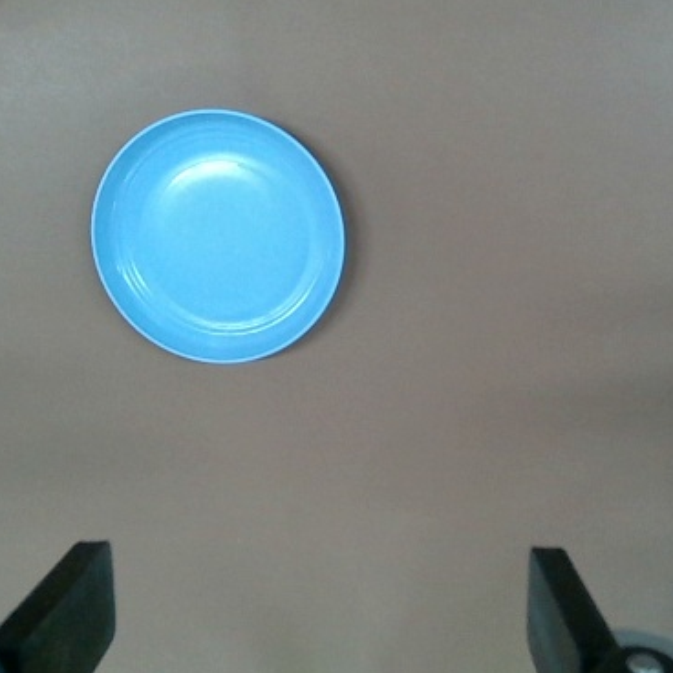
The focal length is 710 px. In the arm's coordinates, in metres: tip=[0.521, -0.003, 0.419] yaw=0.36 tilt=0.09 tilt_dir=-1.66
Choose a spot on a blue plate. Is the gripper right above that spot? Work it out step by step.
Blue plate: pixel (216, 213)
Where the gripper would land: (376, 276)
Error right in the picture ≈ -0.127 m
Error up in the picture ≈ 0.053 m
Picture right, in the arm's axes = (cos(yaw), sin(yaw)) = (cos(0.36), sin(0.36)) = (0.936, 0.352)
Picture up, in the arm's axes = (-sin(yaw), cos(yaw)) = (-0.352, 0.936)
Move = error right × picture right + error up × picture up = -0.127 × (0.936, 0.352) + 0.053 × (-0.352, 0.936) = (-0.138, 0.005) m
Target = tip + move = (0.521, -0.003) + (-0.138, 0.005) = (0.383, 0.002) m
Distance to move = √((-0.138)² + 0.005²) = 0.138 m
Lined up (within 0.02 m)? 0.138 ≥ 0.02, so no
